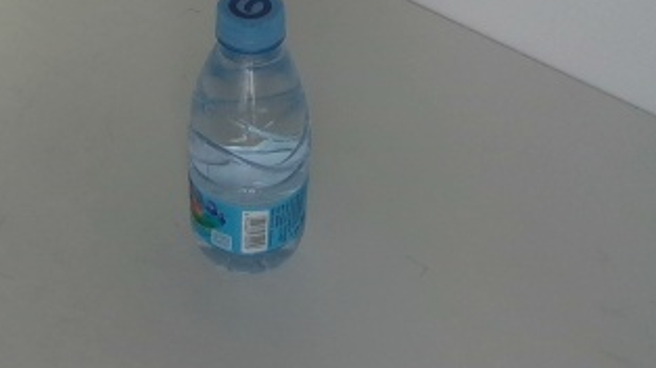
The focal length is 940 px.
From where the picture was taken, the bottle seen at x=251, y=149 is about 0.451 m away.
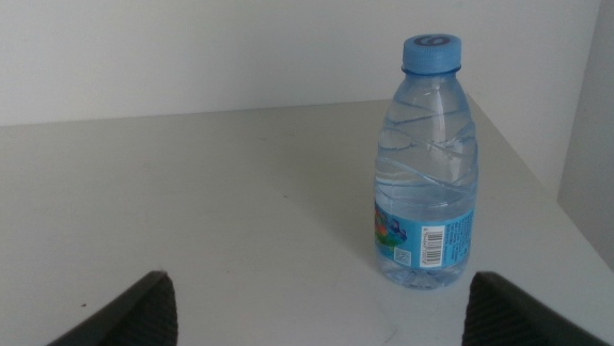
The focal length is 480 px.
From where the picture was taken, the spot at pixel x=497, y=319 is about 0.102 m away.
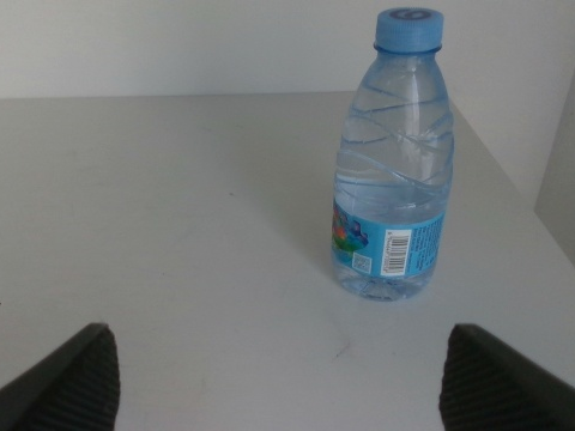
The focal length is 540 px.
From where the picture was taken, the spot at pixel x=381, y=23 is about 0.266 m away.
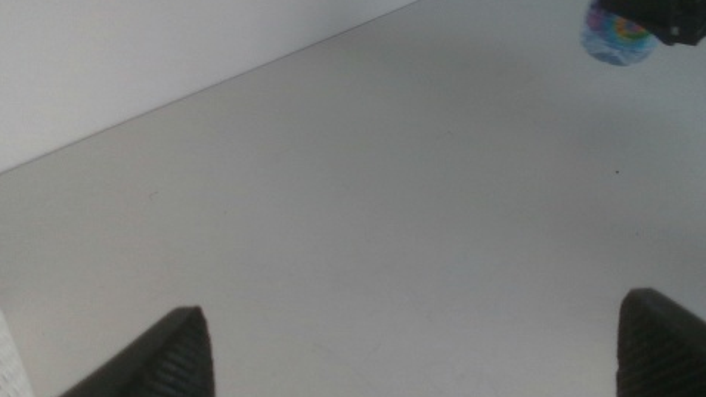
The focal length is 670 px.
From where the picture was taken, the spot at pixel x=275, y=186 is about 0.607 m away.
